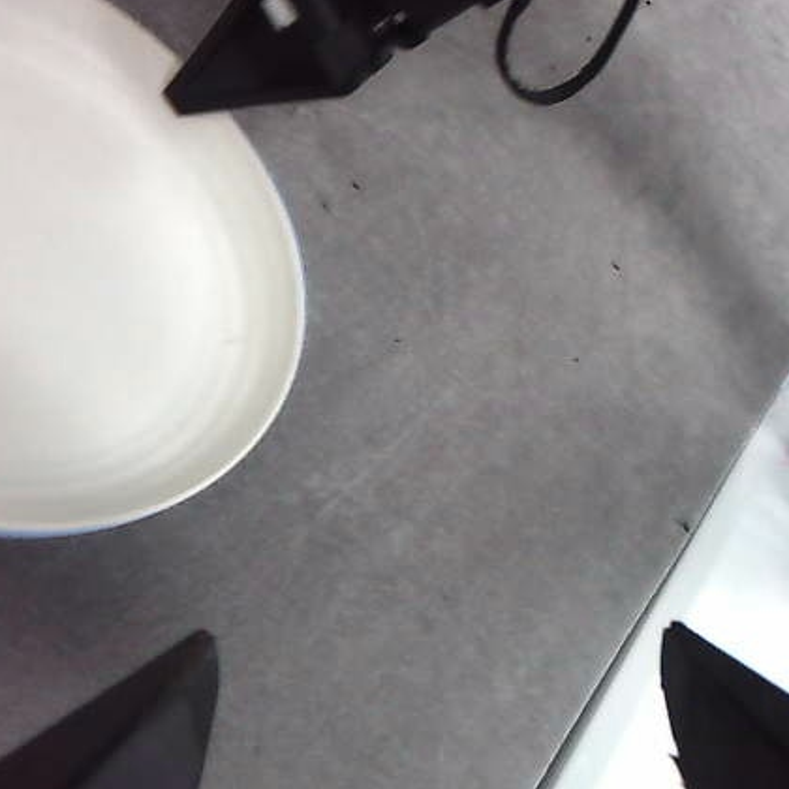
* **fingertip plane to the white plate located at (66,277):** 206mm
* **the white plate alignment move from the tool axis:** 137mm to the left, 20mm up
